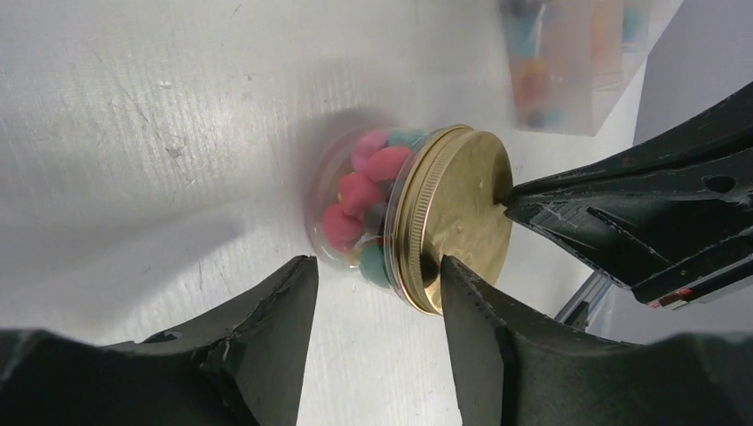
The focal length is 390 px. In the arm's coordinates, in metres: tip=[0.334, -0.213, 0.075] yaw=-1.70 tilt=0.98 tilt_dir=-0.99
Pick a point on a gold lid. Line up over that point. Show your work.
Gold lid: at (453, 222)
Spot straight below the gripper: (295, 233)
Gap right in the picture ≈ 0.032 m
Gap up in the picture ≈ 0.012 m
Picture right, in the arm's axes = (cos(yaw), sin(yaw)) = (cos(-1.70), sin(-1.70)) = (-0.129, -0.992)
Picture up, in the arm's axes = (-sin(yaw), cos(yaw)) = (0.992, -0.129)
Move = gap right × picture right + gap up × picture up = 0.032 × (-0.129, -0.992) + 0.012 × (0.992, -0.129) = (0.008, -0.033) m
Goal = tip + move = (0.334, -0.213) + (0.008, -0.033) = (0.342, -0.246) m
Distance to move = √(0.008² + (-0.033)²) = 0.034 m
Lined up before moving (within 0.02 m)? 0.034 ≥ 0.02, so no
